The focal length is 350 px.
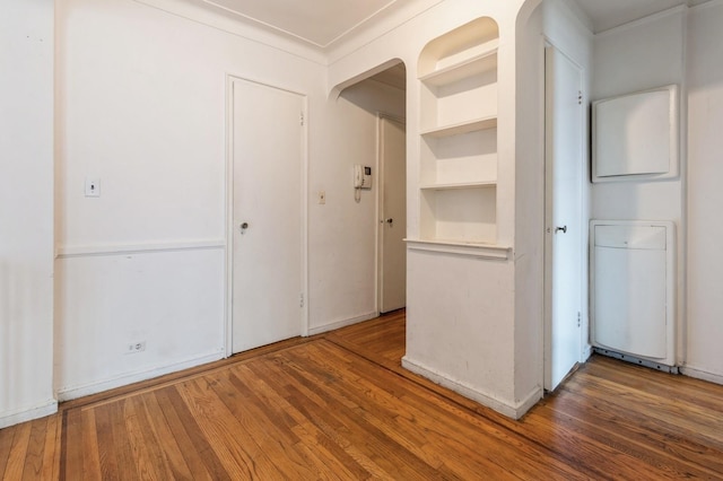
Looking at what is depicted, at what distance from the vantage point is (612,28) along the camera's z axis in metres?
2.53

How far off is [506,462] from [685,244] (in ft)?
6.38

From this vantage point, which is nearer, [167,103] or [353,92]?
[167,103]

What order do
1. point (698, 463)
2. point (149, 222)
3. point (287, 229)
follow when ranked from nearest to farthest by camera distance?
point (698, 463)
point (149, 222)
point (287, 229)

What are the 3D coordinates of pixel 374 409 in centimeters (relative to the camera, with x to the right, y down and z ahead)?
(7, 94, 194)

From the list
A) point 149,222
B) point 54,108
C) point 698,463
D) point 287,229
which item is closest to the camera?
point 698,463

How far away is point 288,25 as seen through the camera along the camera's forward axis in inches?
104

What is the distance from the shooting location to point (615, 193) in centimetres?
255

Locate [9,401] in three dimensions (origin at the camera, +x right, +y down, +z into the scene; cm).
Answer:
(-179, 82, 178)

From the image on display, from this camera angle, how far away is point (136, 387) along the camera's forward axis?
7.13 ft

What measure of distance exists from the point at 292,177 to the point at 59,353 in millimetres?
1898

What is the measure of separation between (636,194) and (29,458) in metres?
3.76

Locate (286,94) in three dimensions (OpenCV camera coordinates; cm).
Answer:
(-62, -121, 288)

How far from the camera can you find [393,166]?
3730 mm

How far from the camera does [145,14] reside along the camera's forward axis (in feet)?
7.23

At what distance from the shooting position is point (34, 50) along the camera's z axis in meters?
1.78

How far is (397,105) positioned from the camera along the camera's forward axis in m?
3.71

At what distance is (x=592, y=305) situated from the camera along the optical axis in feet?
8.67

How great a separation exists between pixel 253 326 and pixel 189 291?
585 millimetres

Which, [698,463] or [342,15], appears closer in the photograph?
[698,463]

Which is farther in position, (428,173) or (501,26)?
(428,173)

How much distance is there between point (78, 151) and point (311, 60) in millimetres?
1890

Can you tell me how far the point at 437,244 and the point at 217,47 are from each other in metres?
2.08
